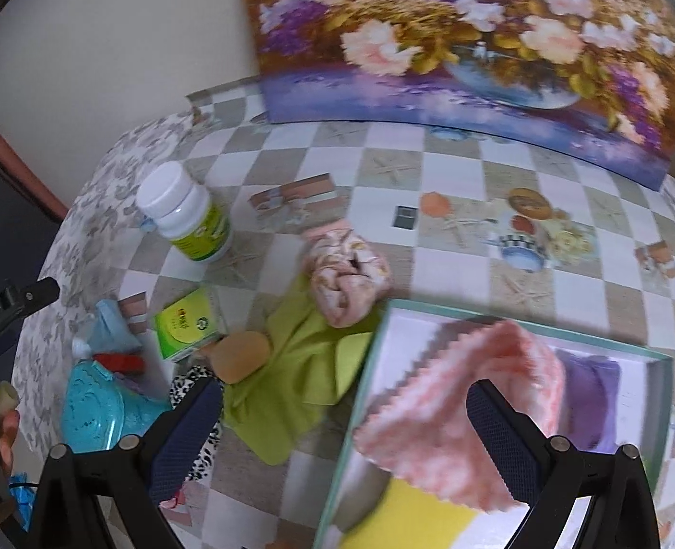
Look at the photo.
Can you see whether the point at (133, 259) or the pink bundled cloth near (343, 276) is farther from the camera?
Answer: the point at (133, 259)
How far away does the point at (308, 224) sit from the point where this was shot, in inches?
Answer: 11.0in
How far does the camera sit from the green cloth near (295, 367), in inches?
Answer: 8.5in
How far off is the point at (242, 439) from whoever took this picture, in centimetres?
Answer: 20.1cm
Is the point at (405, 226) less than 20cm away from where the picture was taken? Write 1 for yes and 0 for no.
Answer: 0
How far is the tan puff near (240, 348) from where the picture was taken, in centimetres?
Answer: 21.2cm
